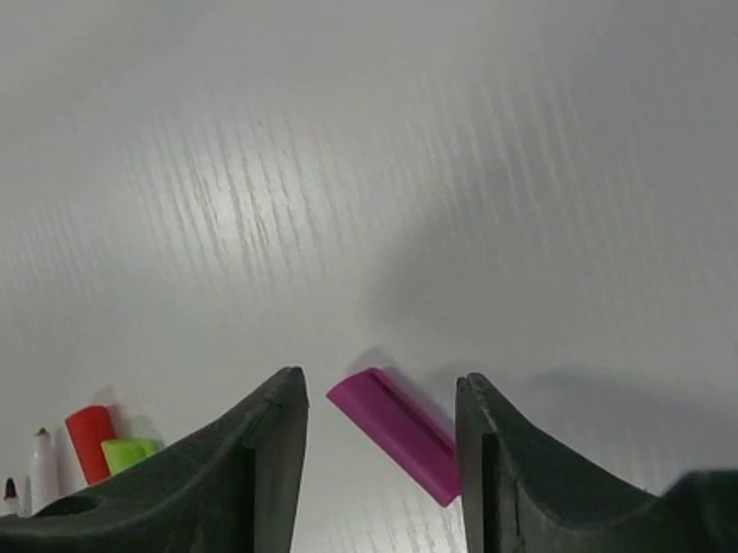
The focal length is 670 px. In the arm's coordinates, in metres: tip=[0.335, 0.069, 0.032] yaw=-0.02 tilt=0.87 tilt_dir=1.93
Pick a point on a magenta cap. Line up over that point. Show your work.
Magenta cap: pixel (369, 398)
Where the gripper would land: (430, 360)
Error right in the picture ≈ -0.013 m
Error up in the picture ≈ -0.009 m
Picture right, in the arm's axes = (cos(yaw), sin(yaw)) = (cos(-0.02), sin(-0.02)) = (1.000, -0.020)
Picture up, in the arm's axes = (-sin(yaw), cos(yaw)) = (0.020, 1.000)
Move = error right * picture right + error up * picture up = -0.013 * (1.000, -0.020) + (-0.009) * (0.020, 1.000) = (-0.013, -0.009) m
Goal = tip + move = (0.335, 0.069) + (-0.013, -0.009) = (0.322, 0.060) m
Length of the move = sqrt((-0.013)^2 + (-0.009)^2) = 0.016 m
Already lined up (within 0.02 m)? 0.016 < 0.02, so yes
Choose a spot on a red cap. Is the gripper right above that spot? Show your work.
Red cap: pixel (88, 425)
Where the gripper would land: (430, 360)
Error right in the picture ≈ -0.110 m
Error up in the picture ≈ -0.028 m
Picture right, in the arm's axes = (cos(yaw), sin(yaw)) = (cos(-0.02), sin(-0.02)) = (1.000, -0.020)
Picture up, in the arm's axes = (-sin(yaw), cos(yaw)) = (0.020, 1.000)
Move = error right * picture right + error up * picture up = -0.110 * (1.000, -0.020) + (-0.028) * (0.020, 1.000) = (-0.111, -0.026) m
Goal = tip + move = (0.335, 0.069) + (-0.111, -0.026) = (0.224, 0.043) m
Length of the move = sqrt((-0.111)^2 + (-0.026)^2) = 0.114 m
Lined up (within 0.02 m)? 0.114 >= 0.02, so no
